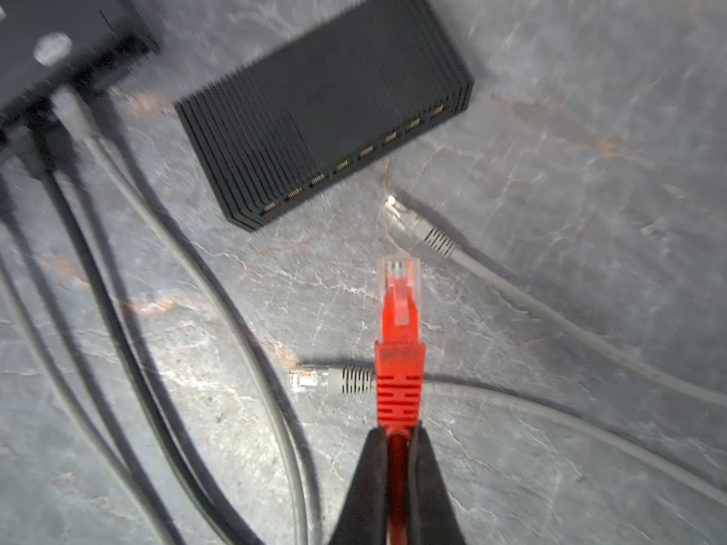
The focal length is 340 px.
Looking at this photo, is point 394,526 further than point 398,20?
No

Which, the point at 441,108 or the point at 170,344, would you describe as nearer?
the point at 441,108

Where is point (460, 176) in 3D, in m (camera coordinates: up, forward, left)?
(0.051, 0.185, -0.056)

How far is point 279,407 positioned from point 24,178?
197mm

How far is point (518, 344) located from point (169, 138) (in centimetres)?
22.7

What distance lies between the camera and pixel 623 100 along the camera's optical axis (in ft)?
0.58

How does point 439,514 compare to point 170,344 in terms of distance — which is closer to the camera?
point 439,514

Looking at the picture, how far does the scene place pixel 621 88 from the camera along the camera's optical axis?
0.578 feet

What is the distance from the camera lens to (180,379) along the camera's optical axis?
0.20 metres

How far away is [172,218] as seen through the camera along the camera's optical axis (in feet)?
0.67

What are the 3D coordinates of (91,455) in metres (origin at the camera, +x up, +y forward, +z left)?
(-0.092, 0.202, 0.146)

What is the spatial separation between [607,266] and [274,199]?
0.18m

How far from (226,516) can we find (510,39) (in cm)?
29.2

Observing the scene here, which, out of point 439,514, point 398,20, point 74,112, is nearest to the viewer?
point 439,514

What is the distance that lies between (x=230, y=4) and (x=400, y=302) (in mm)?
220

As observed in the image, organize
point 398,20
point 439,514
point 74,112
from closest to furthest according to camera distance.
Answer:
point 439,514 < point 398,20 < point 74,112

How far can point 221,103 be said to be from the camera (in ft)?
0.58

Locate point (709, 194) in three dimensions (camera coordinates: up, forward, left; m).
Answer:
(0.040, 0.168, -0.190)

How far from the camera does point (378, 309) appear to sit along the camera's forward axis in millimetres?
187

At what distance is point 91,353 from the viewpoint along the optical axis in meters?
0.20

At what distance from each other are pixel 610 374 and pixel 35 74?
1.116 feet

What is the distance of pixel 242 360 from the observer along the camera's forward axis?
0.637 ft

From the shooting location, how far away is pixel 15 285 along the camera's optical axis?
0.21 metres
